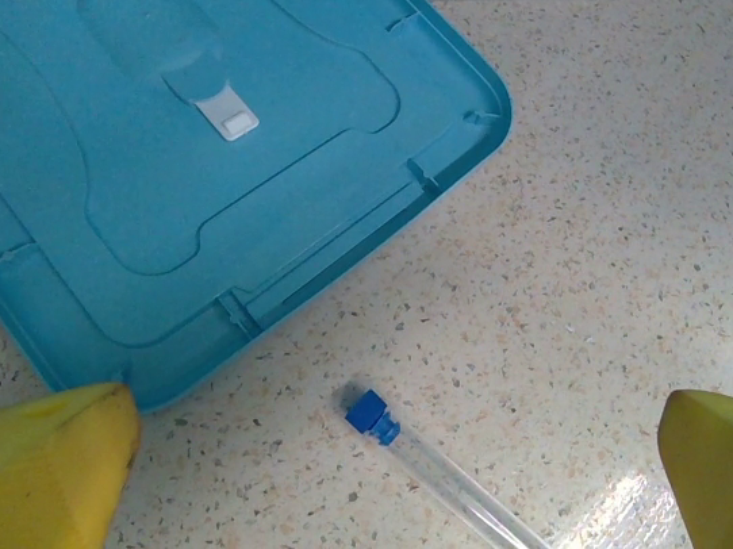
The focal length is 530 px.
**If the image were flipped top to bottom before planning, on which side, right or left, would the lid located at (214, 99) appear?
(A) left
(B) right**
(A)

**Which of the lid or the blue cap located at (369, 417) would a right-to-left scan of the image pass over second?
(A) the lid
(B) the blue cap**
(A)

